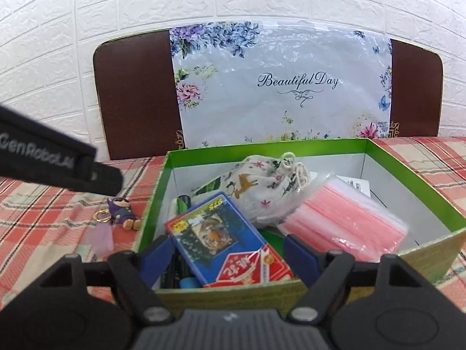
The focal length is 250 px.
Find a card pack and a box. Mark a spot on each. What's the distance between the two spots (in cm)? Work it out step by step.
Card pack: at (224, 251), depth ≈ 18.5 cm
Box: at (439, 231), depth ≈ 18.0 cm
Gap in the image plane ≈ 21.2 cm
Depth gap = 18.5 − 18.0 = 0.5 cm
Straight-line distance = √(gap in the image plane² + depth gap²) = √(21.2² + 0.5²) = 21.2 cm
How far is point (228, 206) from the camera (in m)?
0.209
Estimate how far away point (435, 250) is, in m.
0.137
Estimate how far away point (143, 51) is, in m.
0.410
